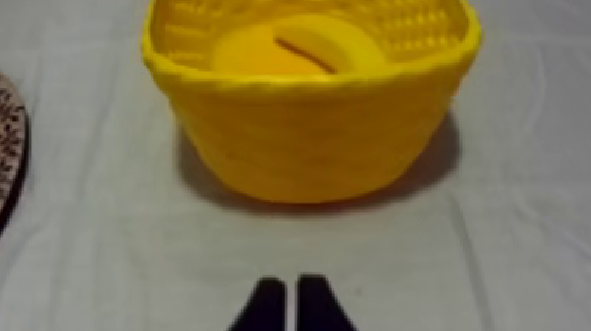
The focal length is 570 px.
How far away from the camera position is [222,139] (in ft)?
0.930

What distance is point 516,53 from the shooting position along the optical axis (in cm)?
43.9

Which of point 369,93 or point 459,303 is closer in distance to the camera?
point 369,93

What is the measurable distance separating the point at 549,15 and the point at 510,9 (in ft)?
0.126

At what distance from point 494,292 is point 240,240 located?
0.143 metres

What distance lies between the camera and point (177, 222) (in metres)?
0.325

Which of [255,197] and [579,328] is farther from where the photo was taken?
[255,197]

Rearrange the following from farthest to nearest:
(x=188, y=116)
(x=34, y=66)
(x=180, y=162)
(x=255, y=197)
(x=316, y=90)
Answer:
(x=34, y=66) > (x=180, y=162) > (x=255, y=197) > (x=188, y=116) > (x=316, y=90)

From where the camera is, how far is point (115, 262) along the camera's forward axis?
0.307 m

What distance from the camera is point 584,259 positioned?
0.990 feet

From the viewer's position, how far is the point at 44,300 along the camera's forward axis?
0.947ft

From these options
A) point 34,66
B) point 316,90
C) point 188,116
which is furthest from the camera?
point 34,66

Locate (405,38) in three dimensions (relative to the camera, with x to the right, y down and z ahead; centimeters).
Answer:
(7.7, -9.0, 39.5)

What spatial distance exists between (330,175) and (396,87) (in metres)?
0.067

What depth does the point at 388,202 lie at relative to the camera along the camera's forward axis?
33.4 centimetres

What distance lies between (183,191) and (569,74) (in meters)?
0.314

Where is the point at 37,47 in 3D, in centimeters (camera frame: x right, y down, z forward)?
(-22.5, -10.4, 45.7)

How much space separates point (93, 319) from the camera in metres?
0.282

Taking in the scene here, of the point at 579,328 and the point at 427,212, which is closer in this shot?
the point at 579,328

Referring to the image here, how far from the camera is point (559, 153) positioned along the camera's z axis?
0.361 meters

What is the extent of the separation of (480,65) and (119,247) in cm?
29.7

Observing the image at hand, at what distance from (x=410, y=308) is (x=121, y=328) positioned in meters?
0.150

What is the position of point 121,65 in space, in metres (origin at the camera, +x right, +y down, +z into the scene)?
(-0.137, -0.079, 0.432)
